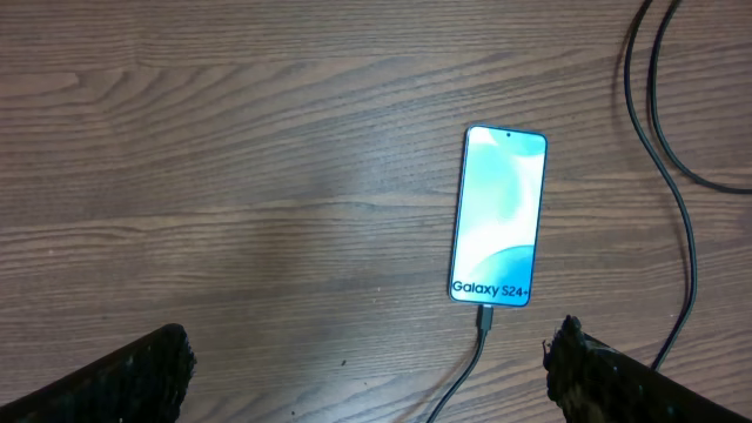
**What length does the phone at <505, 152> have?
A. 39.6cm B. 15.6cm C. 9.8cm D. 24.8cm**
B

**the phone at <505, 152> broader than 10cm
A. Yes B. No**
B

